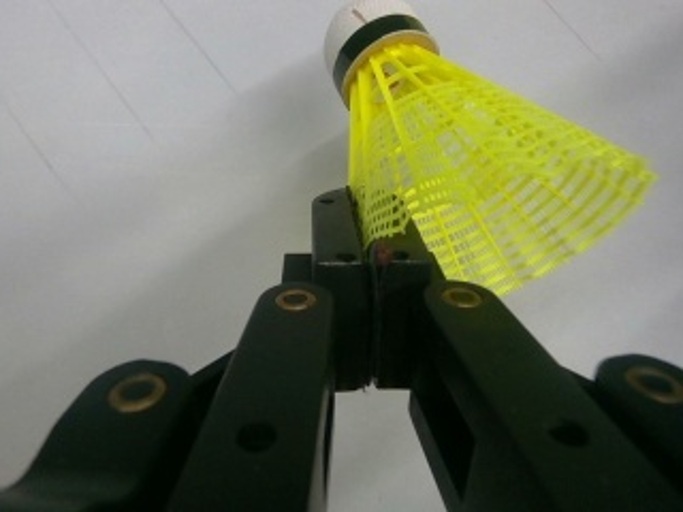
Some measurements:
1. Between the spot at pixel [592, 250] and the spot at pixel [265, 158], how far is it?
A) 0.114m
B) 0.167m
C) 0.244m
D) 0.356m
A)
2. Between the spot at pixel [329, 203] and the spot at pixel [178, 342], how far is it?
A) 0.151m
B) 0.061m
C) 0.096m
B)
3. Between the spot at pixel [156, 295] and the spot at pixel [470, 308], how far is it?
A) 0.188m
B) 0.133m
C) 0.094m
C)
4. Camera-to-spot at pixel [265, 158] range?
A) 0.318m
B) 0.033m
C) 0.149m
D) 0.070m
C)
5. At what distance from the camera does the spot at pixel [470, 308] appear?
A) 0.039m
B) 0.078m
B)
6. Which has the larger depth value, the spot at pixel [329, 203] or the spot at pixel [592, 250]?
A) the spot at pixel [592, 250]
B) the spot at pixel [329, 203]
A)
